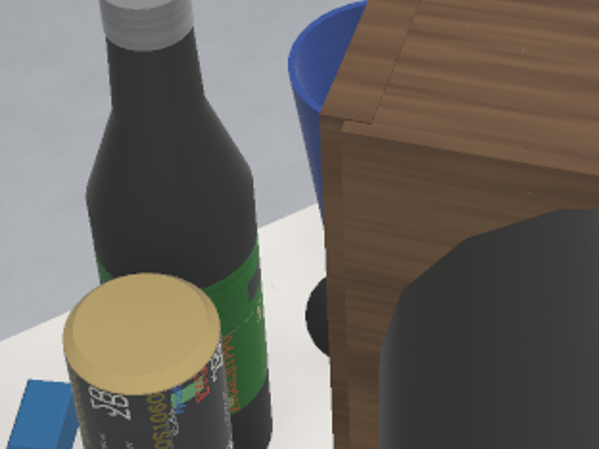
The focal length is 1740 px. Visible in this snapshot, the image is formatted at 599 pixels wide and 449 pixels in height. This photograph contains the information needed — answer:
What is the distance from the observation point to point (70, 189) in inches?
84.80

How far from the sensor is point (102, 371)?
22.17 inches

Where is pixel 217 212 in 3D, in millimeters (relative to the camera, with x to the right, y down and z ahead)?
(-28, -4, 596)

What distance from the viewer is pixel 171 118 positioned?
572mm

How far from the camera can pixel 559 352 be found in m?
0.232

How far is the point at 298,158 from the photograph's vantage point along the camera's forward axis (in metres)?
2.177

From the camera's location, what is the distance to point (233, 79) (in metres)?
2.288

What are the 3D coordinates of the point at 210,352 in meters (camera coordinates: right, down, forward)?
(-0.029, 0.042, 0.571)

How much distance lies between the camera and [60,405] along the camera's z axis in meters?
0.694

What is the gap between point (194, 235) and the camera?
594 millimetres
